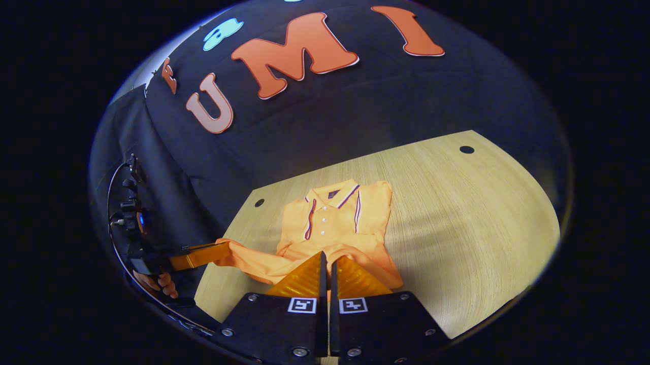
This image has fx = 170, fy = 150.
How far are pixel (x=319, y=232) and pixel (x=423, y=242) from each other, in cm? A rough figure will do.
Approx. 23 centimeters
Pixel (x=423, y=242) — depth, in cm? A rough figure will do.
Approx. 24 centimeters
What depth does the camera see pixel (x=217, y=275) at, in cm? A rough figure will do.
Approx. 35 centimeters
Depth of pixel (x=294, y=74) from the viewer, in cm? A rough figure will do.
Approx. 38 centimeters
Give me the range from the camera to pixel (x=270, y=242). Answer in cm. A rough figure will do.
Approx. 41 centimeters
